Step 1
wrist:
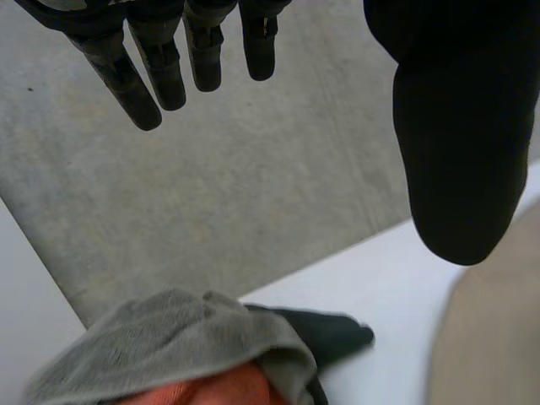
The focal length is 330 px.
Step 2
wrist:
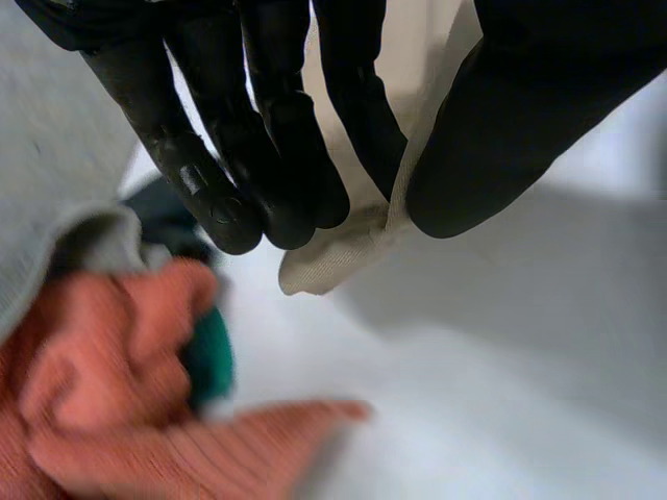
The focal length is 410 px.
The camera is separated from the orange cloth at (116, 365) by 21.5 centimeters.
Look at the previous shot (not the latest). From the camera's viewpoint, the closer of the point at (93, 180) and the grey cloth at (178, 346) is the grey cloth at (178, 346).
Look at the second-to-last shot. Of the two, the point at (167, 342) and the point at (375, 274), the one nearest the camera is the point at (167, 342).
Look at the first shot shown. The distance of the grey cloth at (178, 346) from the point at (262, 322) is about 7.2 centimeters.
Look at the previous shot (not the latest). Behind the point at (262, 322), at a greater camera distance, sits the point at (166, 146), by 26.7 centimeters.
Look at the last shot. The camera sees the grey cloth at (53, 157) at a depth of 49.7 centimeters.
